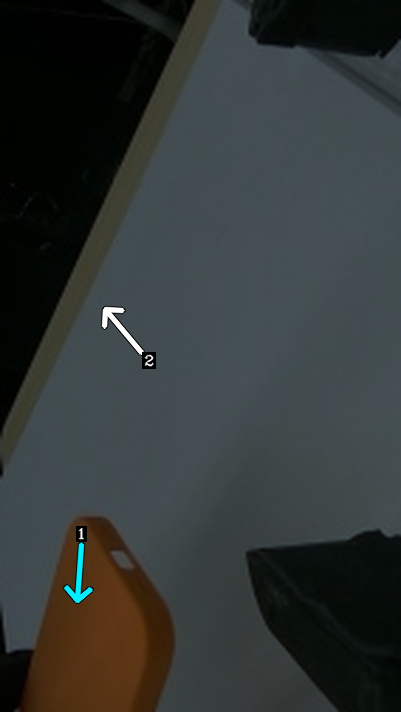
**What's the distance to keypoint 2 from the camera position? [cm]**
50.6 centimeters

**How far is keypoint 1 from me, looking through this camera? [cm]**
22.6 centimeters

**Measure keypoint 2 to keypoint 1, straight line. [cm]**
30.9 centimeters

